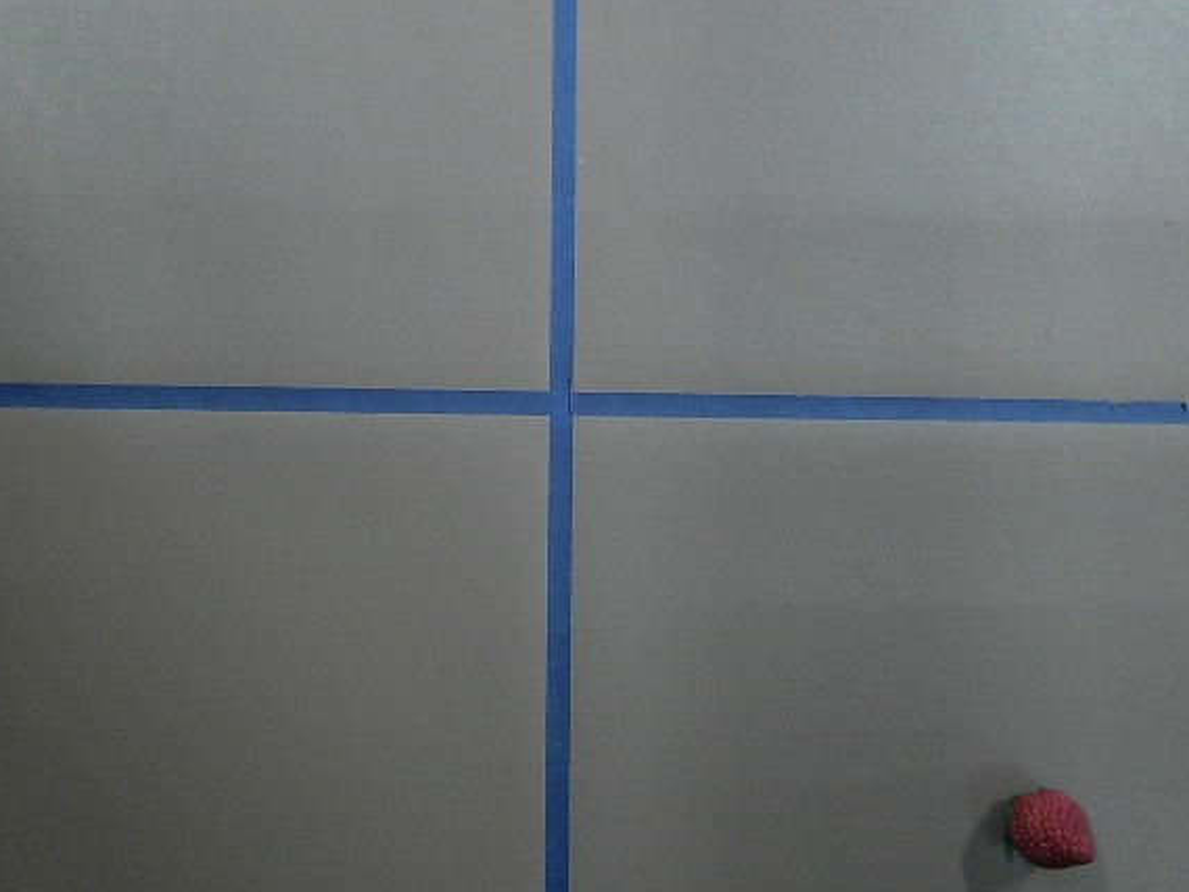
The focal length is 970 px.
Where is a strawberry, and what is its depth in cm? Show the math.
Pixel: (1047, 824)
Edge pixels: (1051, 790), (1051, 867)
Size in pixels = 867 - 790 = 77 px
True size ≈ 2.9 cm
Distance from the camera = focal length × true size / size in pixels = 970 × 2.9 / 77 = 36.5 cm
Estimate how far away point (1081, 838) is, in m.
0.374
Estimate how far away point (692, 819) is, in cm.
39.9
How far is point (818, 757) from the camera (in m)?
0.402
